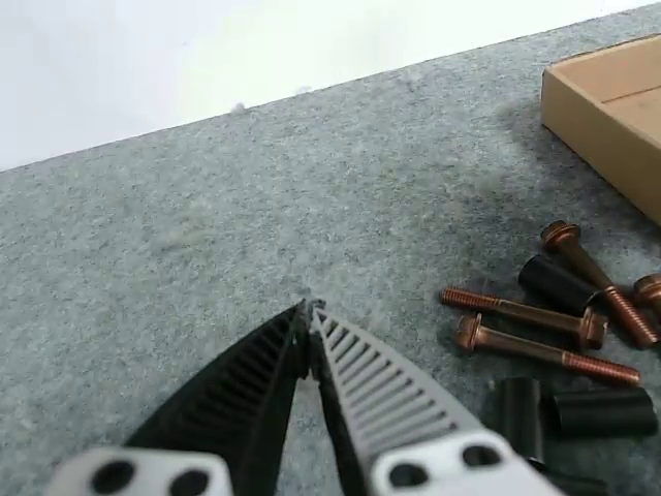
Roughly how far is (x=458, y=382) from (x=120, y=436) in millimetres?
152

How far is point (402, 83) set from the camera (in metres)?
0.396

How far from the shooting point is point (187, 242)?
29.8 cm

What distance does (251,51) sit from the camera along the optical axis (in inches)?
15.42

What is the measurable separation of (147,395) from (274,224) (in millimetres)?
123

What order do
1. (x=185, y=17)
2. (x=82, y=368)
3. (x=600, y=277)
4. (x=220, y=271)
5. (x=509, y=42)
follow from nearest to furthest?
(x=600, y=277) < (x=82, y=368) < (x=220, y=271) < (x=185, y=17) < (x=509, y=42)

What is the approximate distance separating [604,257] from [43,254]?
338 mm

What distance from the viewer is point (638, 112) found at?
0.307 m

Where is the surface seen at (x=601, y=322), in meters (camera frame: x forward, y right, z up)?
(0.195, 0.113, -0.030)

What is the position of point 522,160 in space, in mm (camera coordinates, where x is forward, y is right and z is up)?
(297, 122, 57)

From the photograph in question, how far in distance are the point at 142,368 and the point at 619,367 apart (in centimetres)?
21.5

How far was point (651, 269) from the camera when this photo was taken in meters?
0.223

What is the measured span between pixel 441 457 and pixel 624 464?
0.135m

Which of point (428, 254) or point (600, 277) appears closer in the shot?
point (600, 277)

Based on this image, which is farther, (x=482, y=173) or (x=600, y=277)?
(x=482, y=173)

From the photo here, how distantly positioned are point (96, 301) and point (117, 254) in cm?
3.8

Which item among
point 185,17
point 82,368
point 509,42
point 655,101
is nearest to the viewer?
point 82,368

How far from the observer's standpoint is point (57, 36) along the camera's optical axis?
0.357 m

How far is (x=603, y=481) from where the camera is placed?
6.53 inches

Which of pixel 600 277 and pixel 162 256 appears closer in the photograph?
pixel 600 277

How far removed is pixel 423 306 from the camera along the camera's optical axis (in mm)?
231

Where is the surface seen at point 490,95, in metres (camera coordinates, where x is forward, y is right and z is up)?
(0.358, 0.122, 0.118)

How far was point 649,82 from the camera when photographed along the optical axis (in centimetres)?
31.5
